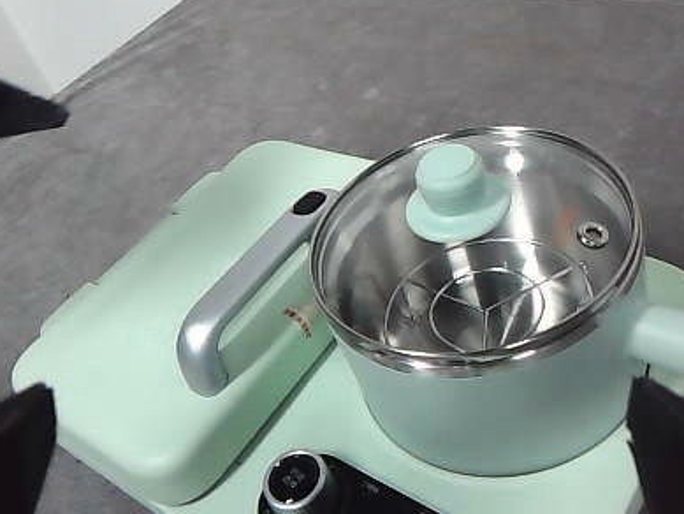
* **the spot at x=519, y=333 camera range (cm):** 36.2
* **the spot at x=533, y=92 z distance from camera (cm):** 68.4
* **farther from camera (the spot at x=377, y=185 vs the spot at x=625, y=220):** spot at x=377, y=185
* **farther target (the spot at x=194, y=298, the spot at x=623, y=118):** spot at x=623, y=118
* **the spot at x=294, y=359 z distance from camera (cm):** 44.7
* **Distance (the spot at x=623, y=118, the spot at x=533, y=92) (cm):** 9.0
